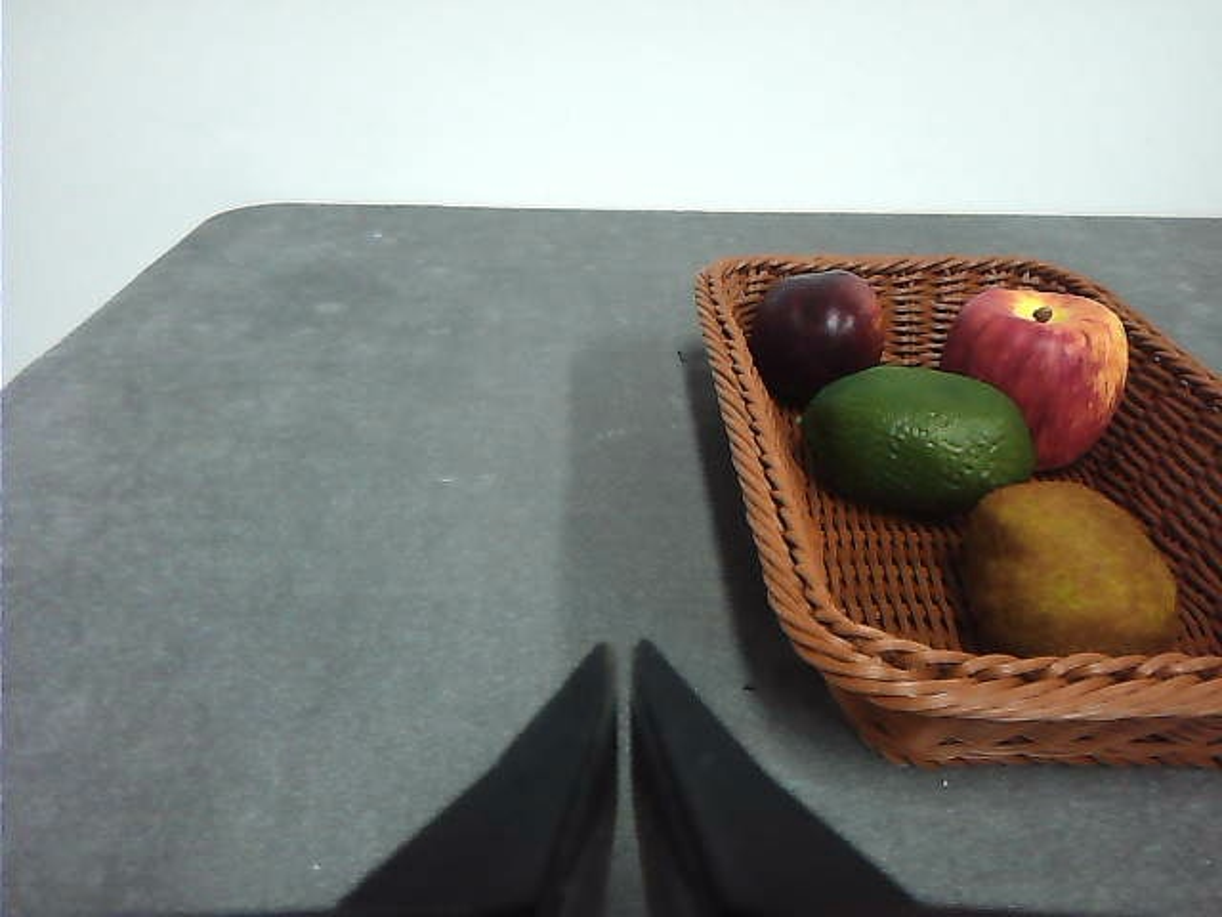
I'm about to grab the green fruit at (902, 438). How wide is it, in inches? 2.2 in
